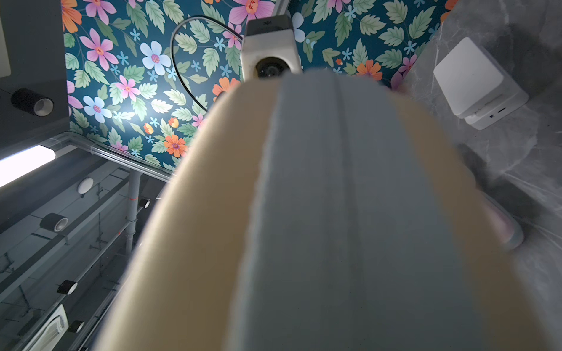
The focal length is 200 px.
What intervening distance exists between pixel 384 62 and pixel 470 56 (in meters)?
0.302

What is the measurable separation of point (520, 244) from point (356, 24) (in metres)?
0.567

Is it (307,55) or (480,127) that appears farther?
(307,55)

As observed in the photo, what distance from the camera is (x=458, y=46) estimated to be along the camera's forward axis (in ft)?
1.079

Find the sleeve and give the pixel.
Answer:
[320, 212]

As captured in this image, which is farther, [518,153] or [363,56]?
[363,56]

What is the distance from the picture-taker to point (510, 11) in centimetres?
32.1

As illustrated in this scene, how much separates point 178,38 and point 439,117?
0.702 meters

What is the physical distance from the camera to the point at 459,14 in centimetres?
42.6

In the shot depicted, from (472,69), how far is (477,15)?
212mm

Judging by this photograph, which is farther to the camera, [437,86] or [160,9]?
[160,9]

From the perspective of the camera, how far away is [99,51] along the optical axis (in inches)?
25.01

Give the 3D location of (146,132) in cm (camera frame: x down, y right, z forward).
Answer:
(-15.2, -49.6, 76.0)

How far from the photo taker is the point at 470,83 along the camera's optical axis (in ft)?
0.939

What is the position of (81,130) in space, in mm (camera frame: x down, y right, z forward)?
(-161, -760, 798)

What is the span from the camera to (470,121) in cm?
29.5

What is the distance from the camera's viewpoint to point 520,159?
0.788 ft

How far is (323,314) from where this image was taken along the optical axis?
0.045m
